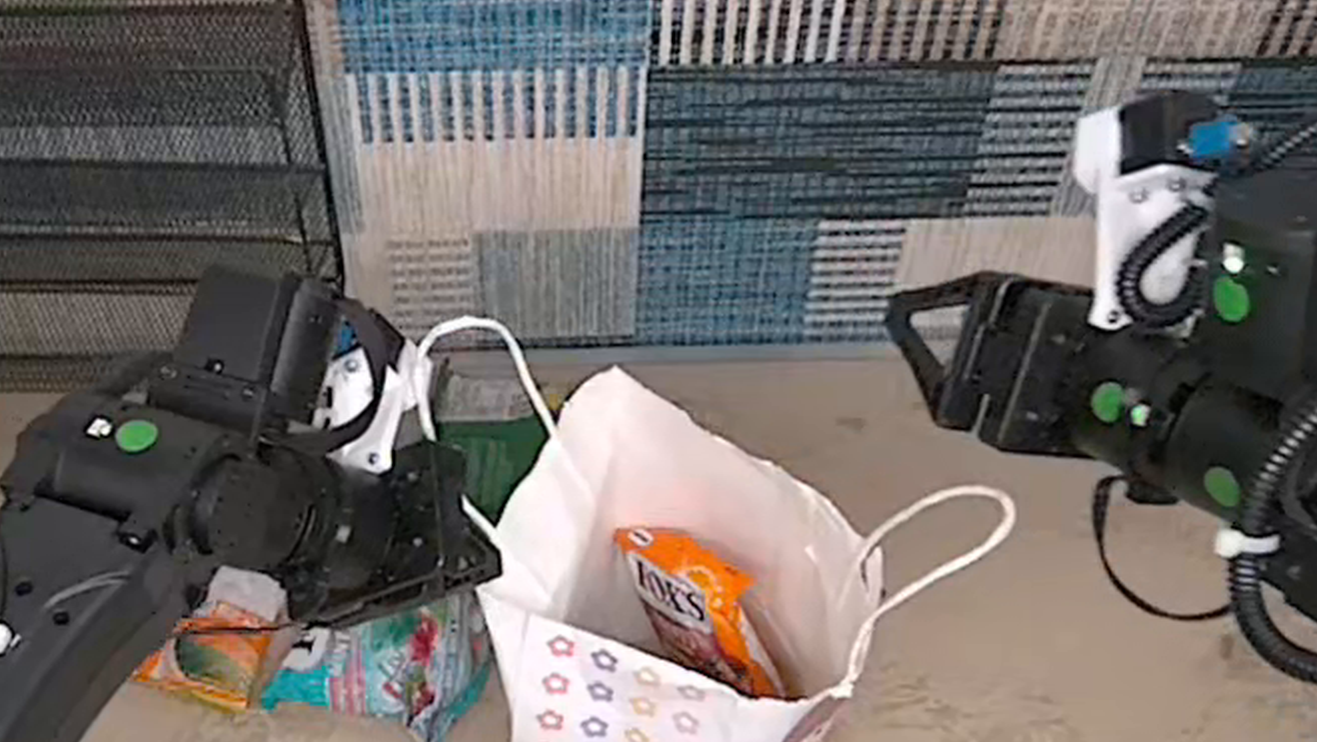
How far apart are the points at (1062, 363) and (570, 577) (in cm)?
31.7
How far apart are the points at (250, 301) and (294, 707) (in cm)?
46.6
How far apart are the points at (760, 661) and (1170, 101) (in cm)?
42.2
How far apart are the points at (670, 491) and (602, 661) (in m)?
0.185
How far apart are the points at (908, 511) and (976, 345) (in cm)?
15.0
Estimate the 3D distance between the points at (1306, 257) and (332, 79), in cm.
75.3
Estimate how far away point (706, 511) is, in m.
0.908
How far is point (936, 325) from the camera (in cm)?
128.5
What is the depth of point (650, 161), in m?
1.149
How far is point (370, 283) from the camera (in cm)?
121.9
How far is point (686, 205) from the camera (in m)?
1.181
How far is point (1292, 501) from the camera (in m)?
0.496
